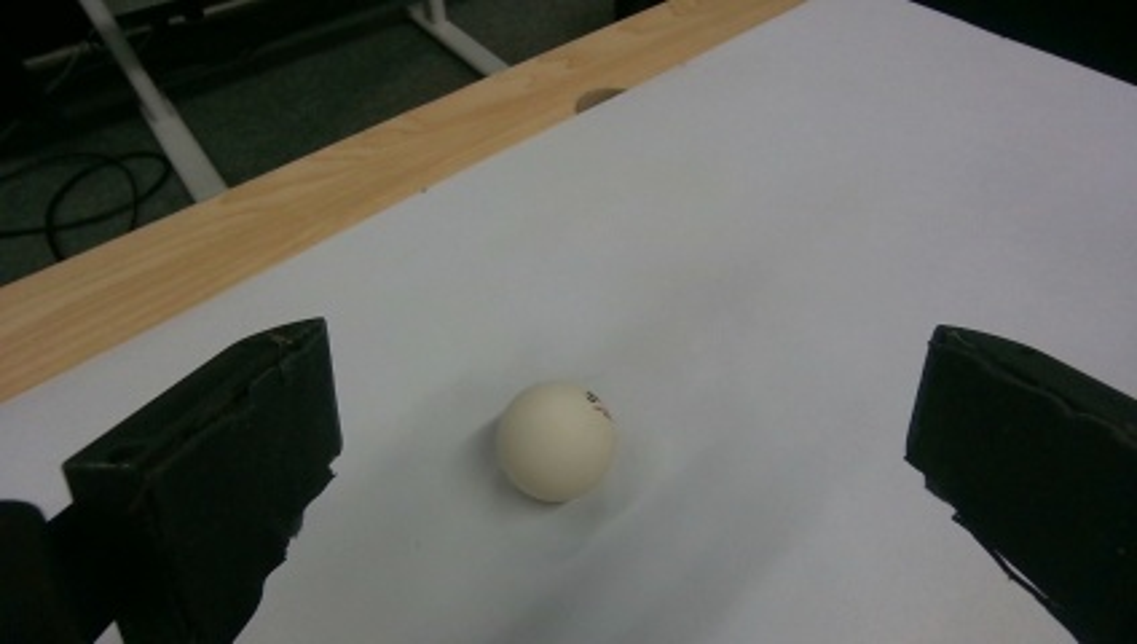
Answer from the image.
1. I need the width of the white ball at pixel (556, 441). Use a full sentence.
The white ball at pixel (556, 441) is roughly 1.5 inches across.
